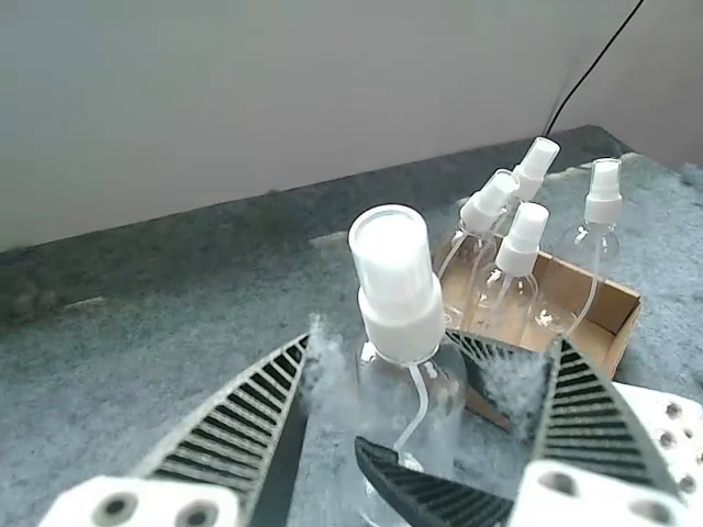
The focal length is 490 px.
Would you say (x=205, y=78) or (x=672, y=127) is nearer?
(x=205, y=78)

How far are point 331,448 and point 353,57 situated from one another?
36.9 centimetres

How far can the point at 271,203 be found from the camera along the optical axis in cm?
52.8

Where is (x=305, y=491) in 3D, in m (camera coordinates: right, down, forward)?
(-0.028, 0.137, 0.298)

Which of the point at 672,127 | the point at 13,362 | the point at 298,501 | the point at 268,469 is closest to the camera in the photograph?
the point at 268,469

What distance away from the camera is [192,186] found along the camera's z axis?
0.495m

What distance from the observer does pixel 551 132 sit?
69.9 centimetres

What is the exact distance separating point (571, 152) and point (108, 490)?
684 millimetres

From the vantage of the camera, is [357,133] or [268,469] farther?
[357,133]

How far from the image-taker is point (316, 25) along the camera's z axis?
458 mm

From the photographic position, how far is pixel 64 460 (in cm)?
30.6

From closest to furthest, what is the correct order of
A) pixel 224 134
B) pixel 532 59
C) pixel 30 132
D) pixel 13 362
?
pixel 13 362 < pixel 30 132 < pixel 224 134 < pixel 532 59

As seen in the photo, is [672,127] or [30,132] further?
[672,127]

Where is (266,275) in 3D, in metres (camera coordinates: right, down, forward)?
(-0.076, 0.011, 0.443)

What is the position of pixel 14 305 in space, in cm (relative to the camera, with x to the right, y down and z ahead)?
(-27.3, 3.5, 40.2)

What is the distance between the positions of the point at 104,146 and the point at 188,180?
81 millimetres

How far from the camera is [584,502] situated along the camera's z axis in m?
0.076

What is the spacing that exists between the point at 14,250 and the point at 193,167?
0.176m

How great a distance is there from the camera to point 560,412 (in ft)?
0.333

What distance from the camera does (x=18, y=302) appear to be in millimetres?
405

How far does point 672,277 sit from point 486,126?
0.291 m

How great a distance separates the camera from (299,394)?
11.1 cm

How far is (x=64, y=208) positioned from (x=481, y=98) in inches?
18.66
